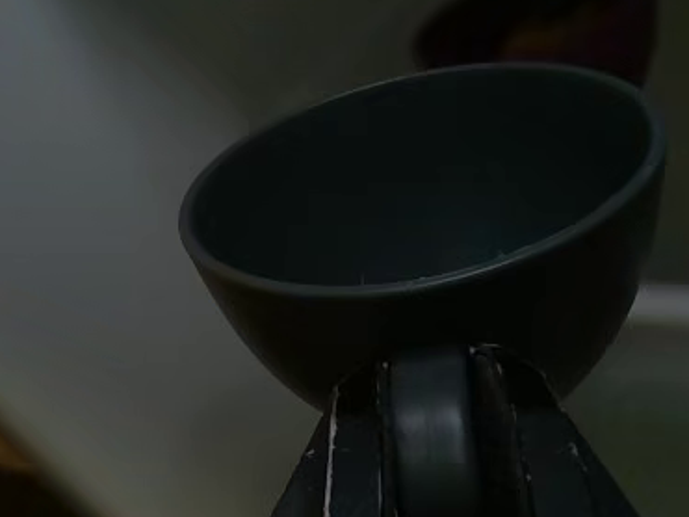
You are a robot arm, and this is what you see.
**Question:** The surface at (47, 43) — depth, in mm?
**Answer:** 212 millimeters.

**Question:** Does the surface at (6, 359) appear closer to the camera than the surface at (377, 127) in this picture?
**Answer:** Nope.

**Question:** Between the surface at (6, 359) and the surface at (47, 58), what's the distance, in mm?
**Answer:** 85 millimeters.

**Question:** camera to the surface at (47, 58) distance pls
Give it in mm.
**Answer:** 212 millimeters.

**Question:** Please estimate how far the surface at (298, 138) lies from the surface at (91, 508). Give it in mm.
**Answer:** 138 millimeters.

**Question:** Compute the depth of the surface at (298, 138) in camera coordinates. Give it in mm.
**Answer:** 177 millimeters.

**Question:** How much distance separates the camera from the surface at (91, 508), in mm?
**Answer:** 236 millimeters.

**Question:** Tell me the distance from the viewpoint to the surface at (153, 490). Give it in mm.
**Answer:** 243 millimeters.

